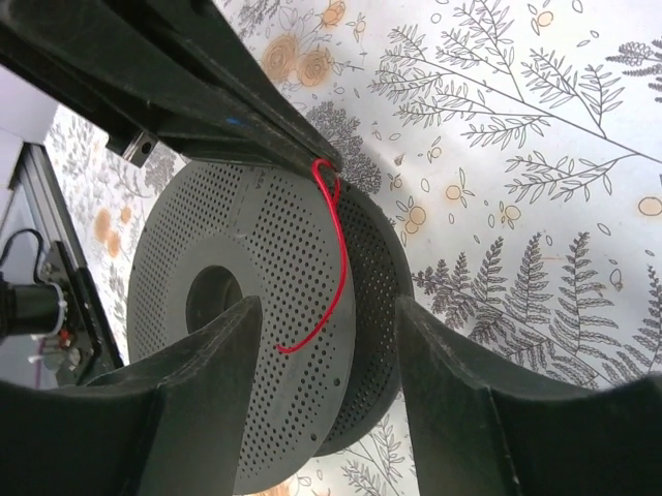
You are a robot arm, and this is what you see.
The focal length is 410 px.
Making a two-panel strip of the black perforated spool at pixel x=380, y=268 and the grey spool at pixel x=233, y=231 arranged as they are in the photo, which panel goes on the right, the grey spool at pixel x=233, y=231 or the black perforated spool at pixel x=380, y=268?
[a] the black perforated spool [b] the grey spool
[a] the black perforated spool
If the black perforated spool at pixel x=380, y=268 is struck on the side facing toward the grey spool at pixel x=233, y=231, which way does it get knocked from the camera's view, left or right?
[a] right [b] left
[a] right
